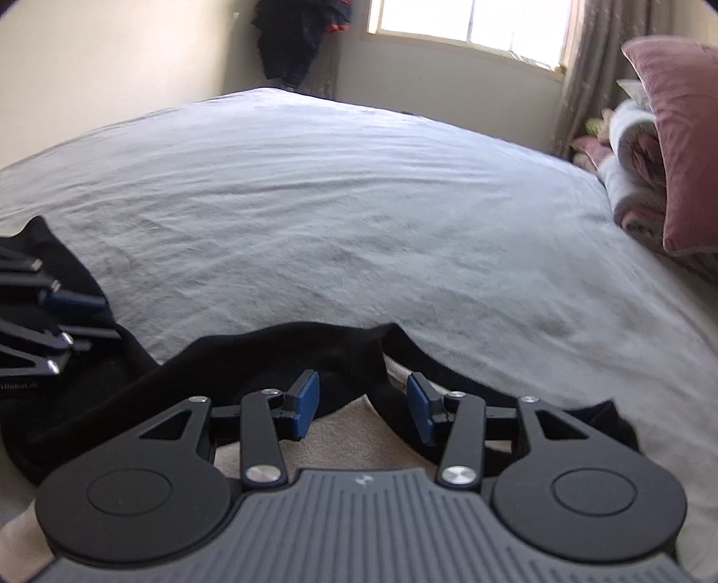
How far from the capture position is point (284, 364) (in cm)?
16.4

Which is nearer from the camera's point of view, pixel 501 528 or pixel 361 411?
pixel 501 528

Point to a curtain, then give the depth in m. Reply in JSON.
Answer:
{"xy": [588, 67], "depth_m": 1.242}

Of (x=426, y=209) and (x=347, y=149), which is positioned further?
(x=347, y=149)

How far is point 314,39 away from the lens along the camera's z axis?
1.68 meters

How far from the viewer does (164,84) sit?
1.38 m

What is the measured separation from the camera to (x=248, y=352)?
0.16m

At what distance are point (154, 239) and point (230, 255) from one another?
0.294 ft

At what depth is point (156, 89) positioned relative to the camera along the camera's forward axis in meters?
1.35

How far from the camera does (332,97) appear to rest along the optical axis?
2182 millimetres

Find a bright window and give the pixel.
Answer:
(466, 22)

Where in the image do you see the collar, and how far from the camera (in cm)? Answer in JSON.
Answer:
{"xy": [390, 404], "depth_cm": 15.4}

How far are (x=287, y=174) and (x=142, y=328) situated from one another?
0.32 m

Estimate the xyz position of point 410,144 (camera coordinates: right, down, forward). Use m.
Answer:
(0.107, -0.337, 0.677)

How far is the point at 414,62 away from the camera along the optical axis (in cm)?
185.2

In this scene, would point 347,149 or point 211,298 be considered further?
point 347,149

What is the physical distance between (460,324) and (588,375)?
0.11m

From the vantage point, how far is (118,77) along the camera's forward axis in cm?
108.9

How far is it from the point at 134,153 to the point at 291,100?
85.9 centimetres

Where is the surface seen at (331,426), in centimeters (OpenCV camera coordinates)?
(-1.5, 6.4, 15.7)
